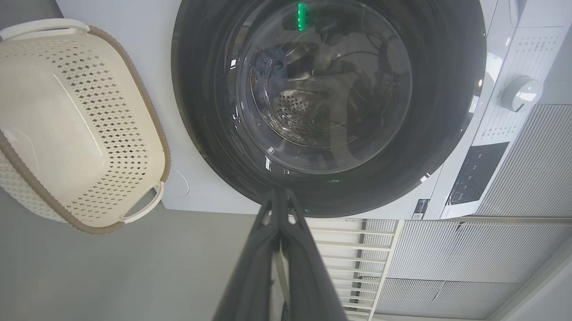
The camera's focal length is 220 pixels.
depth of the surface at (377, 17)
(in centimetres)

30.5 cm

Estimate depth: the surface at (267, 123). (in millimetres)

422 mm

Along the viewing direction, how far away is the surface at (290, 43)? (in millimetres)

347 mm

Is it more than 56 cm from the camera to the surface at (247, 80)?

No

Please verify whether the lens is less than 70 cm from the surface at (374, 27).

Yes

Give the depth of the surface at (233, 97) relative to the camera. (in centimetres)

37.6 cm

